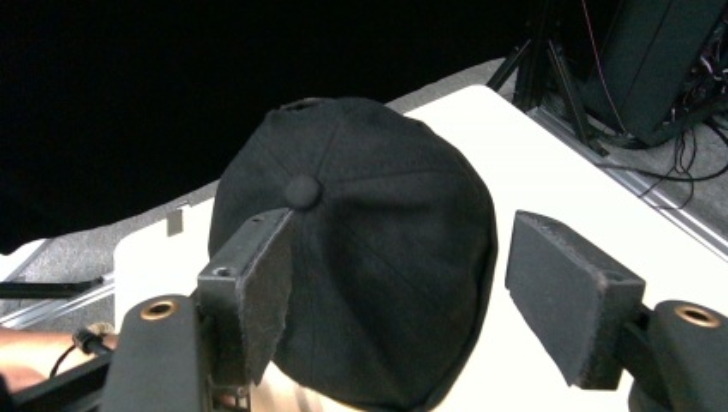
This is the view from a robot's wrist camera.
### Compute the depth difference, pixel column 121, row 83 minus pixel column 375, row 145. (in cm)
78.0 cm

### Pixel column 670, row 162 is it farther from camera than pixel column 545, row 273? Write 1 for yes and 0 for no.
1

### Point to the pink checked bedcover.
This image doesn't seem to have a pink checked bedcover in it.

### Locate the cap and estimate the distance from the camera (cm).
column 378, row 258, 17.5 cm

